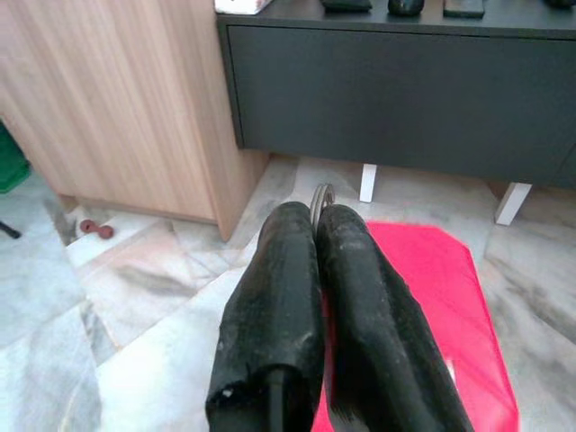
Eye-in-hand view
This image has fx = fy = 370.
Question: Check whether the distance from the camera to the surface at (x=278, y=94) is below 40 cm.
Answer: no

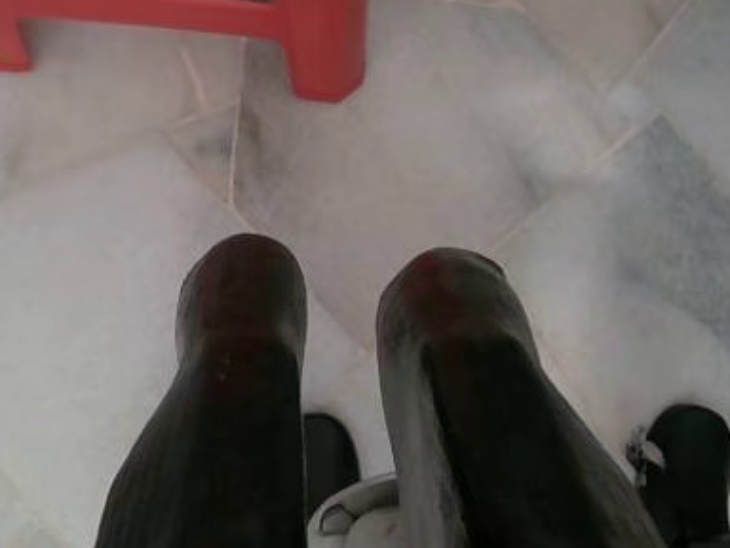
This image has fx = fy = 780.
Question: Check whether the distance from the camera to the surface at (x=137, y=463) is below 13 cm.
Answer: yes

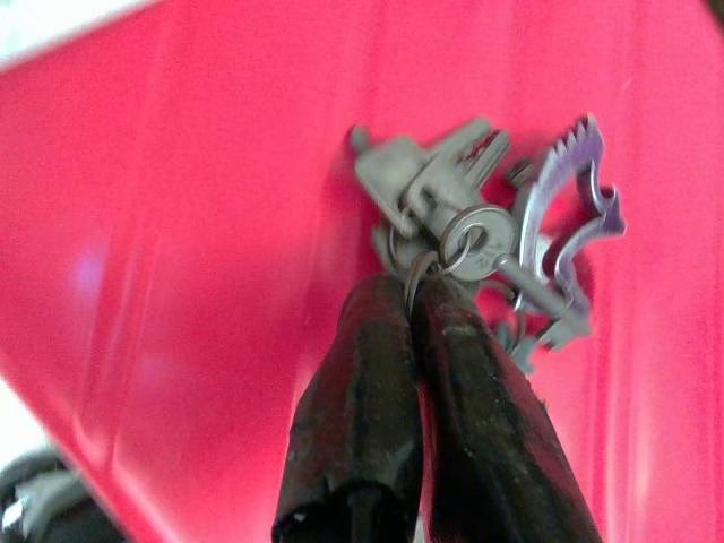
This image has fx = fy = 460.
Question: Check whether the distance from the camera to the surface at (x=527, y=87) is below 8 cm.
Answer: no

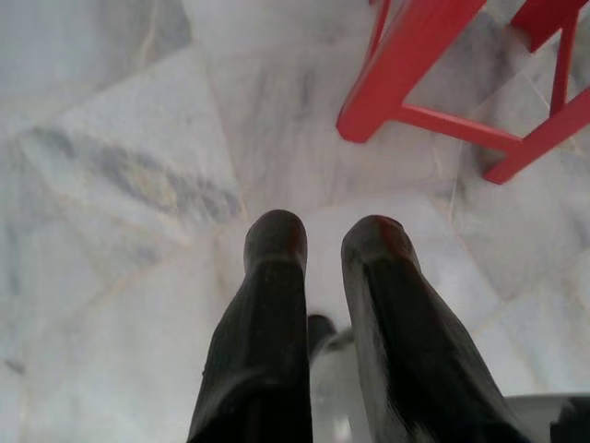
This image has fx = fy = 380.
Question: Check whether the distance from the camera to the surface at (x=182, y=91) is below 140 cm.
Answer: yes

